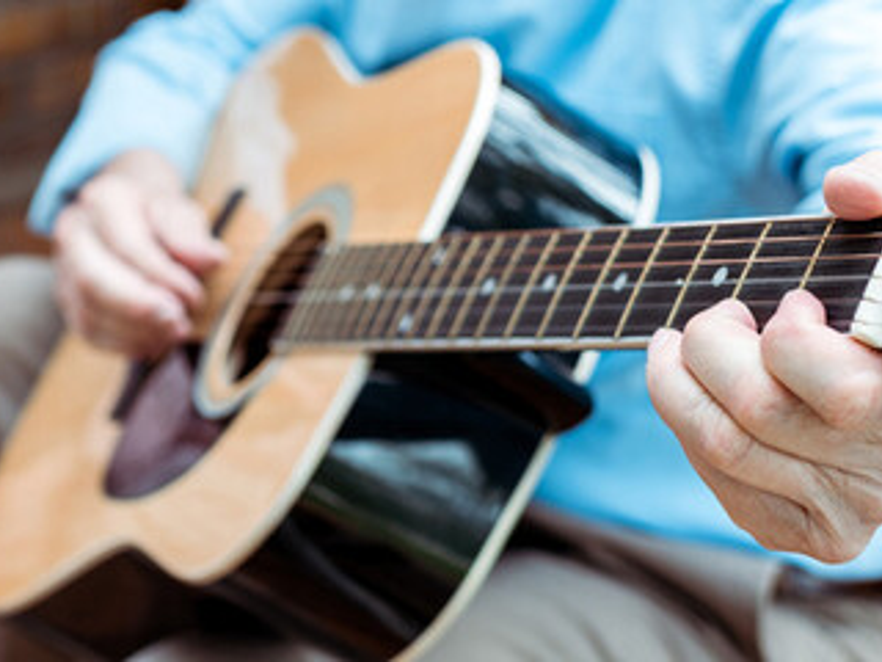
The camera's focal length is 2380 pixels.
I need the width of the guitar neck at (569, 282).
5.0 centimetres.
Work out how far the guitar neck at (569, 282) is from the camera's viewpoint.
102.7 centimetres.
